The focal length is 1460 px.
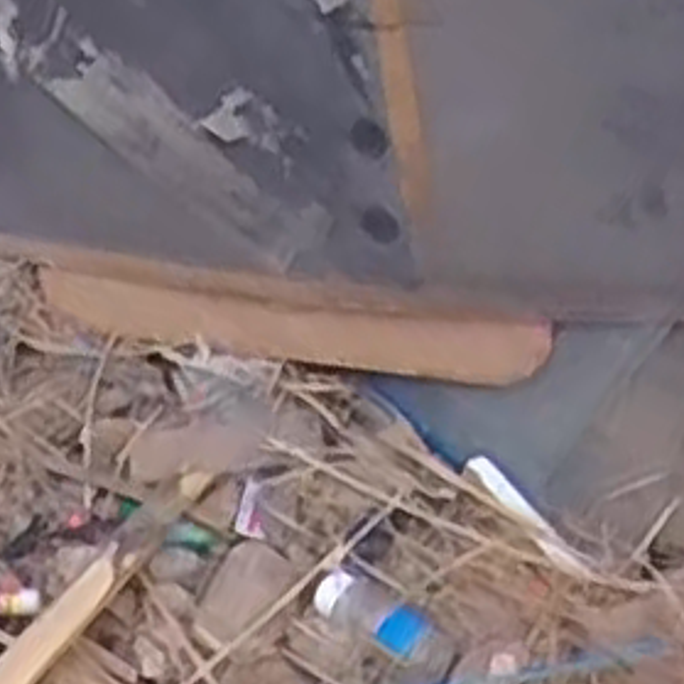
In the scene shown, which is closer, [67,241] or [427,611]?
[427,611]

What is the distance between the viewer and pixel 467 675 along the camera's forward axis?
93.1 centimetres

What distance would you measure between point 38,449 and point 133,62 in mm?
293

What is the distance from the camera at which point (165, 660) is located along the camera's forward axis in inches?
38.77

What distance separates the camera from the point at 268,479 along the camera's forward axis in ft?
3.379

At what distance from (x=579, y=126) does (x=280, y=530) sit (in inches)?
13.66

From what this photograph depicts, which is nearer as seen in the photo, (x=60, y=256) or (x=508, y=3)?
(x=508, y=3)

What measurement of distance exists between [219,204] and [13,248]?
0.255 meters

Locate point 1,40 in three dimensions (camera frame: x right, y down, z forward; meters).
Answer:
(-0.261, -0.231, 1.110)

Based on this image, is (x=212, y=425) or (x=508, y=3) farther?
(x=212, y=425)

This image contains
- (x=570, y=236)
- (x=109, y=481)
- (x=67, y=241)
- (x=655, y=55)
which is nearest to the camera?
(x=655, y=55)

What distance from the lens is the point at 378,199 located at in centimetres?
96.5

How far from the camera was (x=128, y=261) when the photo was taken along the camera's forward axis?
1.143 metres

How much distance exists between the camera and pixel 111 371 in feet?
3.689

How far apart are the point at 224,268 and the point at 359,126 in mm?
195

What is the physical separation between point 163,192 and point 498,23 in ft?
1.030

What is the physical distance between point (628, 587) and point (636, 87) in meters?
0.329

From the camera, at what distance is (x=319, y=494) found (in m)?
1.032

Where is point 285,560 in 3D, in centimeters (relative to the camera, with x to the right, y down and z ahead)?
(-3.9, 15.1, 101.2)

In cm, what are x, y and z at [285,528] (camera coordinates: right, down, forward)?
(-3.9, 12.9, 101.8)

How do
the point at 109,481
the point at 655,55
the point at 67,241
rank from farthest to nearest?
the point at 67,241
the point at 109,481
the point at 655,55

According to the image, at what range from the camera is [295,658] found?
3.174 feet

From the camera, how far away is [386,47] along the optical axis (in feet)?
2.964
